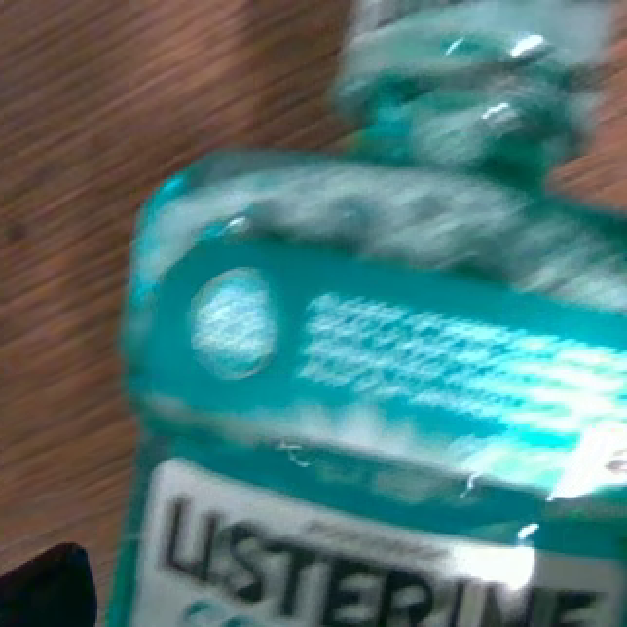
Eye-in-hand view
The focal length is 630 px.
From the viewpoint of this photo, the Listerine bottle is 6.7 centimetres away.
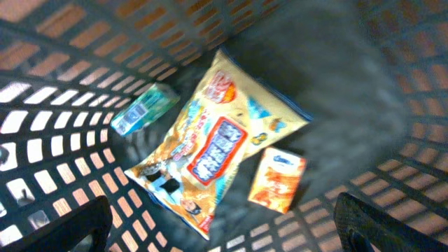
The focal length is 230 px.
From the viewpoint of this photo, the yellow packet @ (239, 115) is 23.8 centimetres away.
